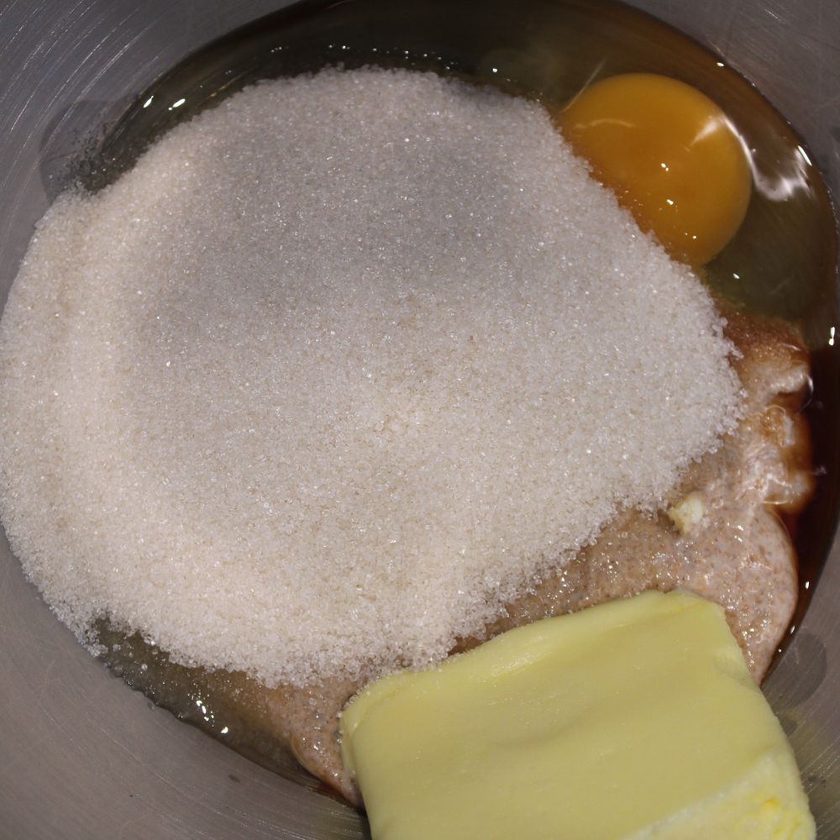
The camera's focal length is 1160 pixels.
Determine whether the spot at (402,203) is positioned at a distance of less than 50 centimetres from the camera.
yes
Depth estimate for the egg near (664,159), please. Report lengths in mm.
222 millimetres
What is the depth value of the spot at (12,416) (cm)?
21.7 centimetres
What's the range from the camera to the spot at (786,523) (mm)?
229 millimetres
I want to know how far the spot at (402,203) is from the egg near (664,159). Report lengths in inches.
2.0 inches
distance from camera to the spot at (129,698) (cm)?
22.3 centimetres
